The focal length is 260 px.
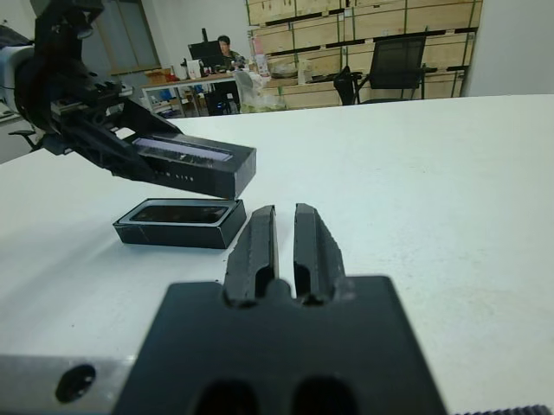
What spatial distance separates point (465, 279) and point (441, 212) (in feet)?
0.27

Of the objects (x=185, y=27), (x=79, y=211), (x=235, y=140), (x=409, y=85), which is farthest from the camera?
(x=185, y=27)

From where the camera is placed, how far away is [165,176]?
0.728 ft

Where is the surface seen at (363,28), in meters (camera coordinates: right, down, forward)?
(0.733, -1.814, 2.394)

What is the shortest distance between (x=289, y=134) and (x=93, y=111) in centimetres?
34.2

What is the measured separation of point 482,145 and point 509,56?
2427mm

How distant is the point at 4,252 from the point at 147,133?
0.19m

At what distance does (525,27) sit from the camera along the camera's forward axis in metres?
1.73

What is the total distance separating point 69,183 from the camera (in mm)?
413

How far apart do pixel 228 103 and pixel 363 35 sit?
2.00 meters

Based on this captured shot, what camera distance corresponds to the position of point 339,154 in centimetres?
37.3

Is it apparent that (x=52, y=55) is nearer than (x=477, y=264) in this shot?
No

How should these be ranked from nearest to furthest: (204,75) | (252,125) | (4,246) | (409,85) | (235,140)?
1. (4,246)
2. (235,140)
3. (252,125)
4. (409,85)
5. (204,75)

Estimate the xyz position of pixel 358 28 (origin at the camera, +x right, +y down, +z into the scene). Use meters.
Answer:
(0.688, -1.830, 2.405)

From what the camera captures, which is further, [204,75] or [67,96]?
[204,75]

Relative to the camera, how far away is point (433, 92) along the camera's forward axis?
2460mm

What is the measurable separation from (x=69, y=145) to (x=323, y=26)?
3.00m

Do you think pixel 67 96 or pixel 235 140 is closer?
pixel 67 96

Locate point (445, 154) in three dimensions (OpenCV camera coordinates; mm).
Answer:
(202, -86, 325)

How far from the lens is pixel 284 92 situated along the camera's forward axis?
2.74 meters

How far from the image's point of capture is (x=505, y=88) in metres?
2.00

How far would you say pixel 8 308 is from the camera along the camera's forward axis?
183mm

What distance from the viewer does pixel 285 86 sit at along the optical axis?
2.71 meters
